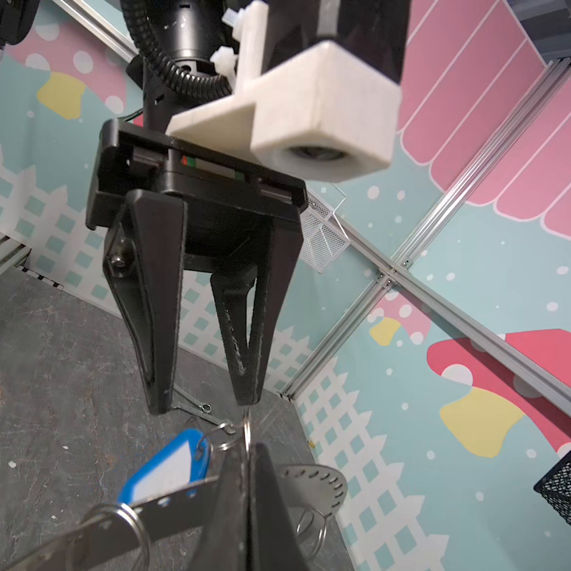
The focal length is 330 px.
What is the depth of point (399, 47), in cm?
8.1
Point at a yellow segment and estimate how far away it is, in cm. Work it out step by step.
Pixel: (480, 418)
Edge pixels: (461, 443), (494, 393)
Span in the image = √((494 − 461)² + (443 − 393)²) = 60 px
True span ≈ 9.6 cm
Distance from the camera = focal length × true span ÷ span in the image = 330 × 9.6 ÷ 60 = 52.8 cm
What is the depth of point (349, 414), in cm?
76.6
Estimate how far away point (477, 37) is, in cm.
67.9
